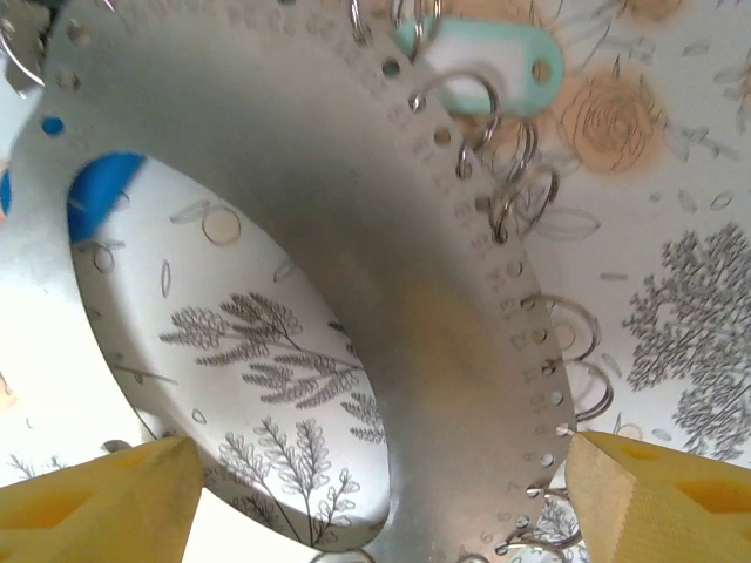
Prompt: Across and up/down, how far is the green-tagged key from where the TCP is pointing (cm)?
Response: 3.7 cm to the right / 7.4 cm up

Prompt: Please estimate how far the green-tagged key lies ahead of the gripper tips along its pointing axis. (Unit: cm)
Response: 6.5 cm

